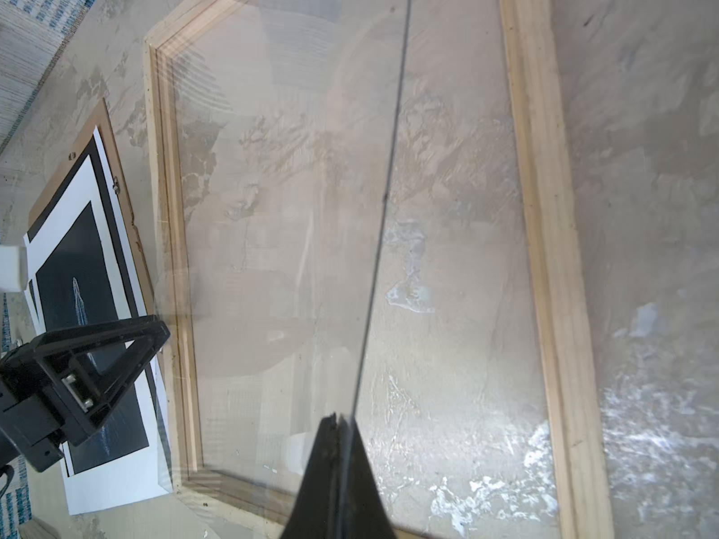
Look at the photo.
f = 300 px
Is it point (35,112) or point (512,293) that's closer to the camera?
Point (512,293).
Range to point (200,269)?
11.4 in.
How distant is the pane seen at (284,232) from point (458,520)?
8.6 in.
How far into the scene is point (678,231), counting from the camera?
5.9 in.
